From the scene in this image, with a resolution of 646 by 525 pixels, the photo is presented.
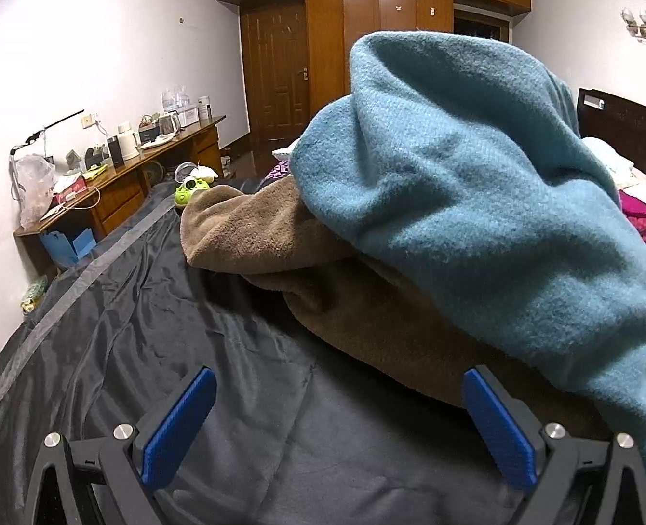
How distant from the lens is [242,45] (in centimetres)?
302.5

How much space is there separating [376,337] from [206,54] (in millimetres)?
3483

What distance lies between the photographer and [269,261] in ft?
0.70

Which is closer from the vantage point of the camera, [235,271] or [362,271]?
[362,271]

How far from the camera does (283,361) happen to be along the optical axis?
19.9 centimetres

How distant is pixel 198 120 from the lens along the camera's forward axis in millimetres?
2395

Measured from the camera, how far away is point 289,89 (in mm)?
3309

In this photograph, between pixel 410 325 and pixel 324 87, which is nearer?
pixel 410 325

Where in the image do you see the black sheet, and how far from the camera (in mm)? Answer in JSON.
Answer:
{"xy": [200, 339], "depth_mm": 218}

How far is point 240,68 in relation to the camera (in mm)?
3179

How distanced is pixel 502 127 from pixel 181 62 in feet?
10.09

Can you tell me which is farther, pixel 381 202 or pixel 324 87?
pixel 324 87

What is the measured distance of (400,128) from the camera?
13.2 centimetres

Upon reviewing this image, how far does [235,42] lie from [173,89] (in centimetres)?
153.4

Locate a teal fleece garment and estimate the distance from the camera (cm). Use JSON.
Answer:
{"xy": [480, 223], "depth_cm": 10.8}

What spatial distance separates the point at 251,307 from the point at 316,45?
3275mm

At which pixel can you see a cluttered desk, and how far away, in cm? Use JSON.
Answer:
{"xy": [123, 170], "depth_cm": 128.8}

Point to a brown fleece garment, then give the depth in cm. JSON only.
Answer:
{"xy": [268, 238], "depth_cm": 21.1}

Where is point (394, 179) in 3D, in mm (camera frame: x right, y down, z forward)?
(31, -37, 125)

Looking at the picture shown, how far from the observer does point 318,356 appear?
7.91 inches

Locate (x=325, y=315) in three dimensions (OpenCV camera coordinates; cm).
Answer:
(0.2, 3.7, 20.6)
